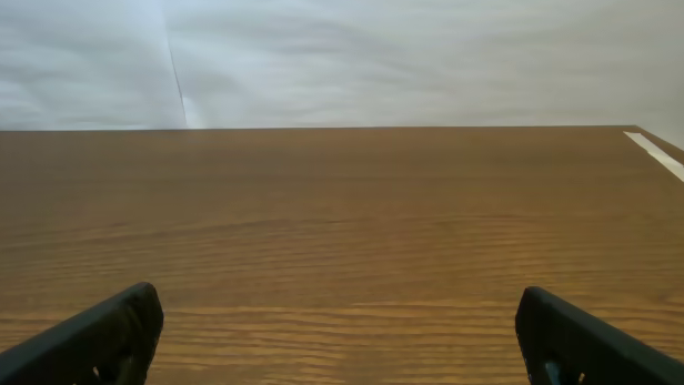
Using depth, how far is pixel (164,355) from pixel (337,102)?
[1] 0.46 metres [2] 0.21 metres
1
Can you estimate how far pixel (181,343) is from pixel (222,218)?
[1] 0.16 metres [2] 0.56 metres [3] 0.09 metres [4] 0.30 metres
1
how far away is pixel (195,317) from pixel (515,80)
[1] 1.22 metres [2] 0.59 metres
2
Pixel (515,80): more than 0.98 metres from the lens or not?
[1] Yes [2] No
2
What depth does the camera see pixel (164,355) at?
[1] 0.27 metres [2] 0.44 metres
1
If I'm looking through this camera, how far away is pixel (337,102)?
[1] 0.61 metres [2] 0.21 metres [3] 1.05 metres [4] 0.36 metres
1
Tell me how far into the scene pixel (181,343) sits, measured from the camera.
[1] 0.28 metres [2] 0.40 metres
1
